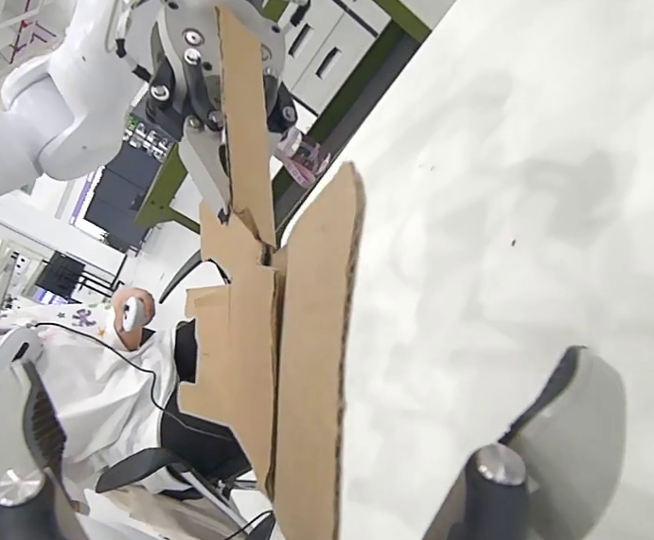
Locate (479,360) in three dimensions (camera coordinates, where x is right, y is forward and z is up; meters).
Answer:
(0.096, 0.286, -0.056)

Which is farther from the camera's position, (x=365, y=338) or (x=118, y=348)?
(x=118, y=348)

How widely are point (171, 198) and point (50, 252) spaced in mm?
4483

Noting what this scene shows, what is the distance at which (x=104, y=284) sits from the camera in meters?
4.664

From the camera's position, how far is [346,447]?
354 millimetres

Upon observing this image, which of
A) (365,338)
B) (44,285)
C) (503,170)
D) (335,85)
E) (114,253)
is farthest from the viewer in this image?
(114,253)

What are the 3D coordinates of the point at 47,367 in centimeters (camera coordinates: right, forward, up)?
(-55.1, 82.9, -18.4)

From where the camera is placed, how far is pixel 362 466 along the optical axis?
0.326 metres

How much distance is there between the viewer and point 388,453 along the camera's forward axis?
0.311 m

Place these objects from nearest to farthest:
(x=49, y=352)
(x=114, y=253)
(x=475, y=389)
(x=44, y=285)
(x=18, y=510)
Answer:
1. (x=18, y=510)
2. (x=475, y=389)
3. (x=49, y=352)
4. (x=44, y=285)
5. (x=114, y=253)

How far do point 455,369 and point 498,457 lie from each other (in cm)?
23.1

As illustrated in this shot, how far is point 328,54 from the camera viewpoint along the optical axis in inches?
61.09

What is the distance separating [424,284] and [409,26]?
703mm

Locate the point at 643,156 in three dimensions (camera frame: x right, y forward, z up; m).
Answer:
(0.172, 0.260, 0.062)

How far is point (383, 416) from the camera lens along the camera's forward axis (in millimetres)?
334

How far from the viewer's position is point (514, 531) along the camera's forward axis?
6.7cm

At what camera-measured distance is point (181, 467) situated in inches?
28.01

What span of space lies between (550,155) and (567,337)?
0.135 m

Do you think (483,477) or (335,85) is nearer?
(483,477)

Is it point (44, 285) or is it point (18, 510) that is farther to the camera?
point (44, 285)

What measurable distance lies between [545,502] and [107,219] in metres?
4.896

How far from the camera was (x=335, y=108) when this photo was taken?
1206 millimetres

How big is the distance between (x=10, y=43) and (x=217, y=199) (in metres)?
7.308
